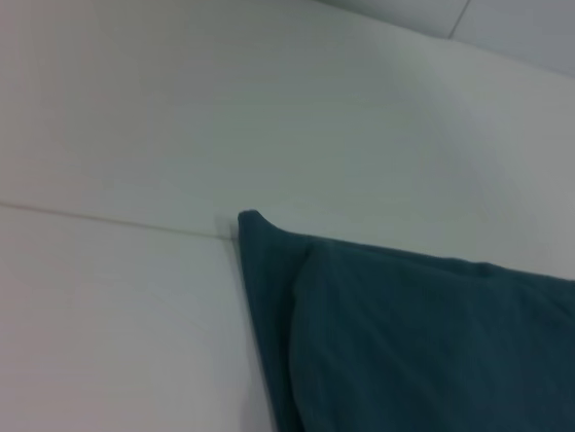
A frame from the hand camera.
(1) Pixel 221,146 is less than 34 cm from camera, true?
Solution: No
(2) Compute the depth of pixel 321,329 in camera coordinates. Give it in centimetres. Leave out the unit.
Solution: 32.7
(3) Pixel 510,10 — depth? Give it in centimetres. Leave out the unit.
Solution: 97.1
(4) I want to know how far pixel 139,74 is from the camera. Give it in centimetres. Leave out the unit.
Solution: 49.5
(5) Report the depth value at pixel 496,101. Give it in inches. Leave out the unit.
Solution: 31.2
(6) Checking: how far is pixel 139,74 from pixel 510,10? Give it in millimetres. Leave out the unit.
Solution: 690
